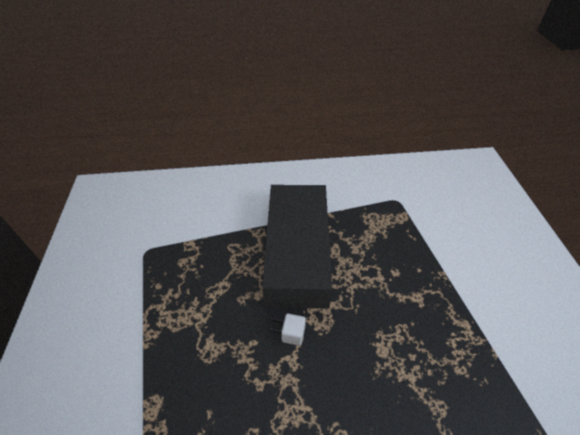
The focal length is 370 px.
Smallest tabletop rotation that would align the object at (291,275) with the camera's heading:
2 degrees
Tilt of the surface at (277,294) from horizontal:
90 degrees
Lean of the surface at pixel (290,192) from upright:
90 degrees
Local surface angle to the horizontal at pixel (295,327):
0 degrees
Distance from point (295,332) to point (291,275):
63 mm
